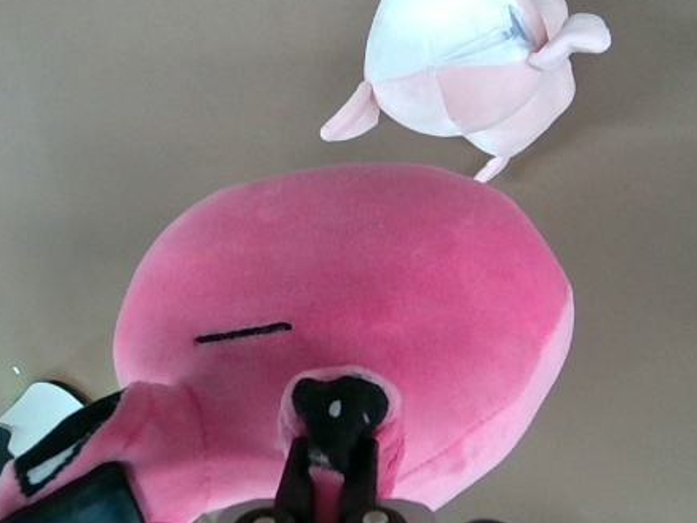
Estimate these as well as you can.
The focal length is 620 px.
* **the toy at pixel 388,276 distance from lens:** 7.3 inches
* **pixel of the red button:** not in the image
